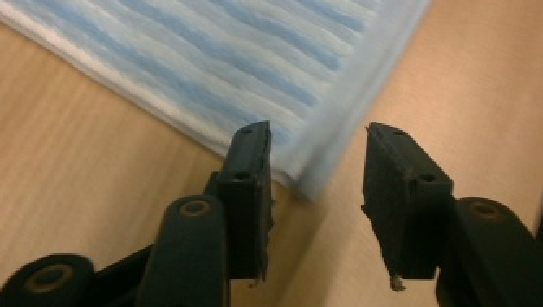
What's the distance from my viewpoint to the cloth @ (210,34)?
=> 14.7 centimeters, roughly.
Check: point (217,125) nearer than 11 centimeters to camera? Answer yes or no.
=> no
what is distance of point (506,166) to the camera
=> 14.2 centimeters.
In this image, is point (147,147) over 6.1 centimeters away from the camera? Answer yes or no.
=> yes
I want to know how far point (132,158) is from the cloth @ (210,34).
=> About 5.9 centimeters apart.
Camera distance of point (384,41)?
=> The depth is 14.9 centimeters.
